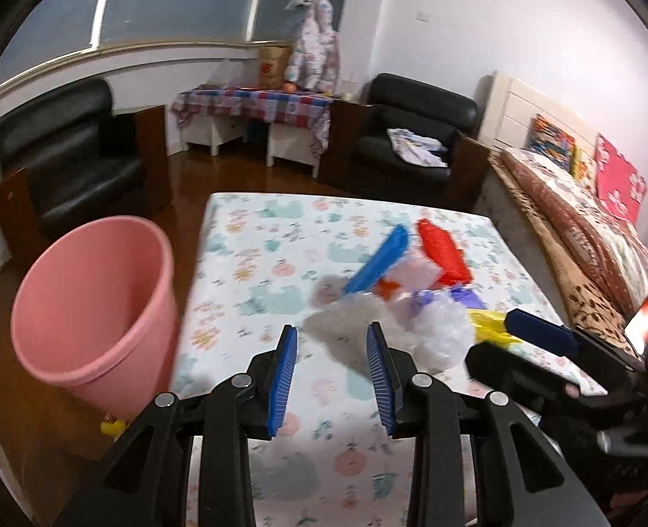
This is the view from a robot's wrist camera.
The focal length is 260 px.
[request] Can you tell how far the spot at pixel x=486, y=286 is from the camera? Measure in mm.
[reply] about 334mm
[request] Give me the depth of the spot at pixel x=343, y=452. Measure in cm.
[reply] about 16.3cm
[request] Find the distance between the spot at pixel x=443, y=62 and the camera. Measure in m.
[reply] about 1.431m
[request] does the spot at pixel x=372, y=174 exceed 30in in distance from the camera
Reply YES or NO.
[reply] YES
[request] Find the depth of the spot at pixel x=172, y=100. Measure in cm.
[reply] about 157.4cm
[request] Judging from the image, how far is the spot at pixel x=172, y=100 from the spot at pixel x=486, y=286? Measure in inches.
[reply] about 92.6in
